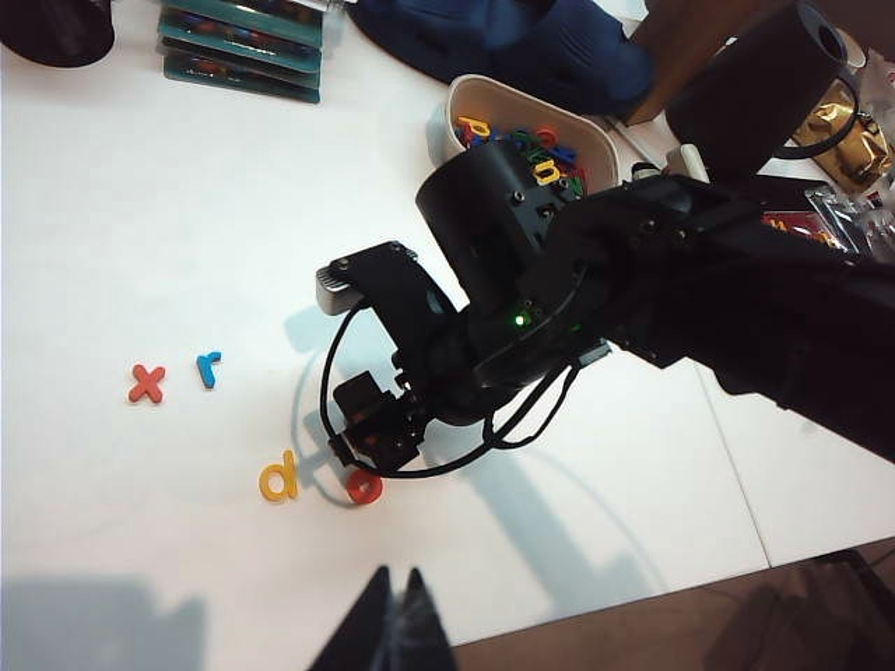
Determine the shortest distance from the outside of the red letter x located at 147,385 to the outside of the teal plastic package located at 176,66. 10.3 in
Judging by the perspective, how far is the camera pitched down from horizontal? 55°
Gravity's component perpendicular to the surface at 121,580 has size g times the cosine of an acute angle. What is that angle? 0°
